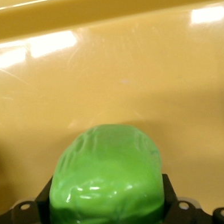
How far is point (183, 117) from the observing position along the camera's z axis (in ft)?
0.576

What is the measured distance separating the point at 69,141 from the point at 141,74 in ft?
0.264

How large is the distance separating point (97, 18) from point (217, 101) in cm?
11.4

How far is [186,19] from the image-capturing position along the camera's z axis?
0.163 metres

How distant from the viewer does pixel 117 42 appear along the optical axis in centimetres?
16.9

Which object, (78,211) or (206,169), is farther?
(206,169)

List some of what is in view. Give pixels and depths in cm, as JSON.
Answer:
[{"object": "apple", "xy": [107, 185], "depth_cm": 10.2}]

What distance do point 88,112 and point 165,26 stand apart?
3.54 inches

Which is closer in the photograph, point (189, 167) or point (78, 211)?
point (78, 211)

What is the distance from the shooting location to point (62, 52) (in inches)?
6.81

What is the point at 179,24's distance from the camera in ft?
0.539

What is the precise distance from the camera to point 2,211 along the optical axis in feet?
0.650

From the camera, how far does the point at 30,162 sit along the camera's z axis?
19.0 centimetres

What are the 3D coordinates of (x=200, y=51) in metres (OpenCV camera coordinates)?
(0.068, -0.047, 0.166)

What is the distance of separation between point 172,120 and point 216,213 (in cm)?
8.4

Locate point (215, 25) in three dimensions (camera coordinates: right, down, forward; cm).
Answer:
(7.9, -6.6, 16.2)

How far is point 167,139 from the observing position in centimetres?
18.0
